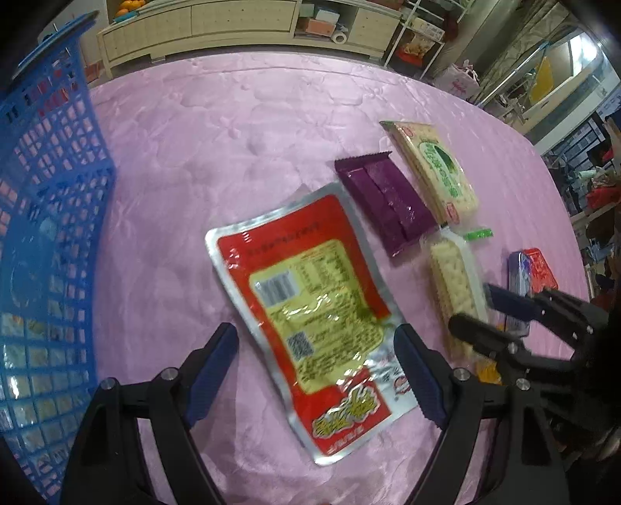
<question>distance from camera to the spot at 259,120?</question>
<answer>6.4 inches.</answer>
<question>How far from the camera would you say the spot at 373,274 is?</question>
<answer>5.1 inches.</answer>
<question>Determine whether the spot at 143,171 is located at a distance greater than 2.1 inches from the camera. Return a boolean.</question>
<answer>True</answer>
